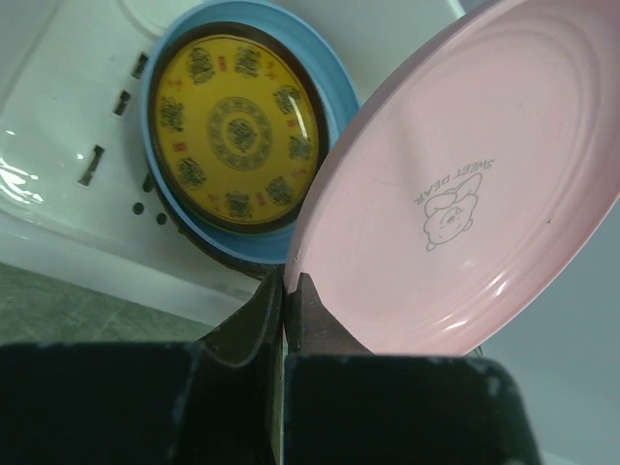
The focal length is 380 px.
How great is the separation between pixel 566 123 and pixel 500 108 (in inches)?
1.87

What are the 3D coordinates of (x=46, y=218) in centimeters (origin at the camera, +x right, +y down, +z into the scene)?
(-16.4, -1.0, 23.5)

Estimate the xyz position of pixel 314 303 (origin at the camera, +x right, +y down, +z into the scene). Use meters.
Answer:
(0.002, 0.019, 0.106)

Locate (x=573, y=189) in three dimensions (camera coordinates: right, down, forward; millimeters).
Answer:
(143, -25, 202)

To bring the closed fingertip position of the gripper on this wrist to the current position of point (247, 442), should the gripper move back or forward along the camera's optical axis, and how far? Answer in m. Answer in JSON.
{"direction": "back", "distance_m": 0.086}

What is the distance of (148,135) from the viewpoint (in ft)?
0.77

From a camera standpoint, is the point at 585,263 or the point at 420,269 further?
the point at 585,263

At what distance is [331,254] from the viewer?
0.15 metres

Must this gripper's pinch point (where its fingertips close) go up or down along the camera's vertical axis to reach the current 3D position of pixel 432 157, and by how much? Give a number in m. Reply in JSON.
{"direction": "up", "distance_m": 0.048}

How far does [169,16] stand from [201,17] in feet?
0.14

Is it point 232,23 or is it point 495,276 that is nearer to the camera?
point 495,276

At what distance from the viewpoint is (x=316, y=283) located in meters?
0.15

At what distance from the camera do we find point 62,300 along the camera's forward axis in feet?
0.86

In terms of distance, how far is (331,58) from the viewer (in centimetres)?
32.4

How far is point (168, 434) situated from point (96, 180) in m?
0.27

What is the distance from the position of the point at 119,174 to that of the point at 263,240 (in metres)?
0.11

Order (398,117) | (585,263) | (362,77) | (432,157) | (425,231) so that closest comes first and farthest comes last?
(398,117), (432,157), (425,231), (362,77), (585,263)

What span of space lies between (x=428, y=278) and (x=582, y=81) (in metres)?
0.11

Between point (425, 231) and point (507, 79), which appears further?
point (425, 231)

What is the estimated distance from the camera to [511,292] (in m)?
0.23

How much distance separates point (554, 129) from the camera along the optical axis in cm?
17.3

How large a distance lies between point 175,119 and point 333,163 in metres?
0.18

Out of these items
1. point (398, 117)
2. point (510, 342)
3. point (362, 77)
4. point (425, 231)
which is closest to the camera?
point (398, 117)

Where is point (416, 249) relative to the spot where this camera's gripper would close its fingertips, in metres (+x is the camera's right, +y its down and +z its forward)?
(0.058, -0.011, 0.035)

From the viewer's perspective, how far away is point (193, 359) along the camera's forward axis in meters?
0.04

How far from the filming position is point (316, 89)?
0.31 meters

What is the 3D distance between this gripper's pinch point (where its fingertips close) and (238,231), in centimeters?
13.8
